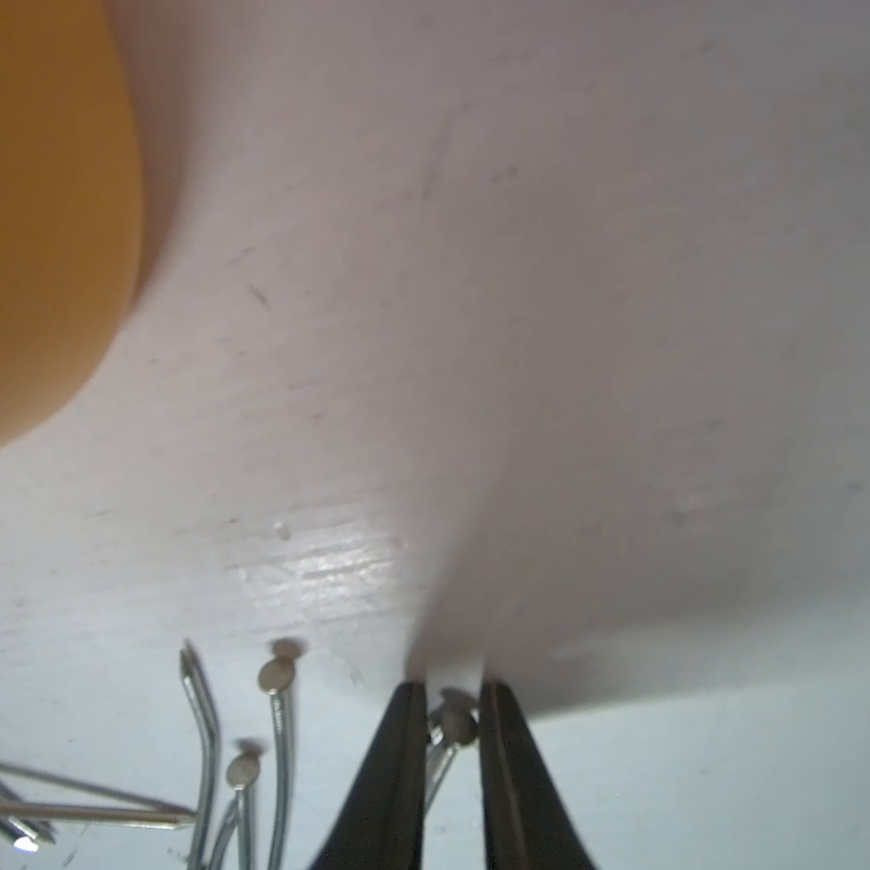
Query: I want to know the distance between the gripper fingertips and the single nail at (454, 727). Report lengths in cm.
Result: 0.7 centimetres
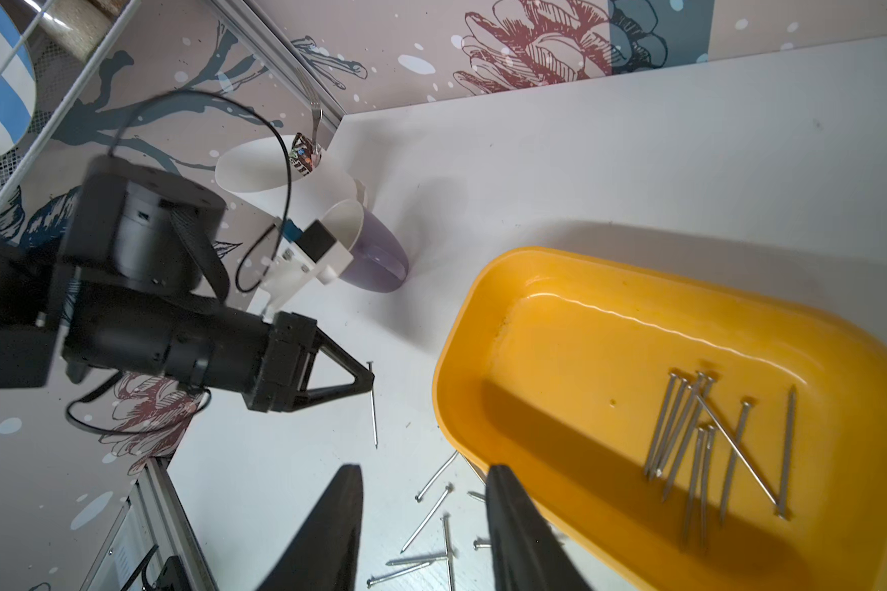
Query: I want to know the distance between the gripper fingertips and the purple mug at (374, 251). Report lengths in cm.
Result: 27.3 centimetres
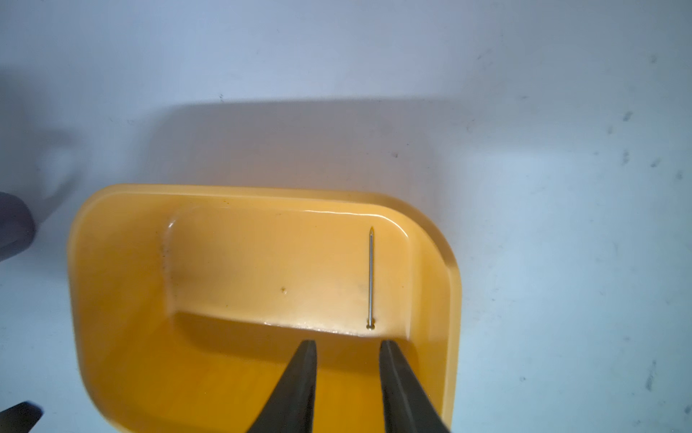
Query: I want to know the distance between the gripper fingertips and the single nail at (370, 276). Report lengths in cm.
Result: 9.7 centimetres
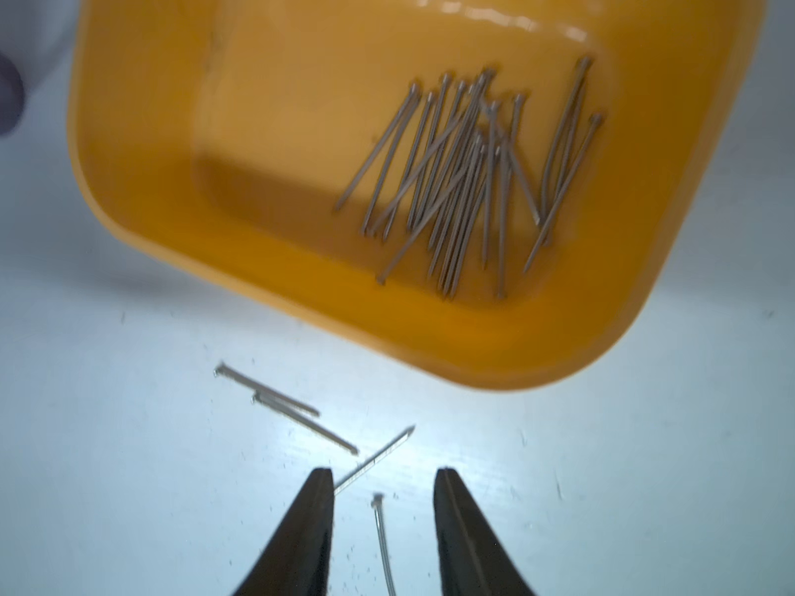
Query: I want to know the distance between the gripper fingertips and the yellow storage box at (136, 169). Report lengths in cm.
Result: 18.6 centimetres
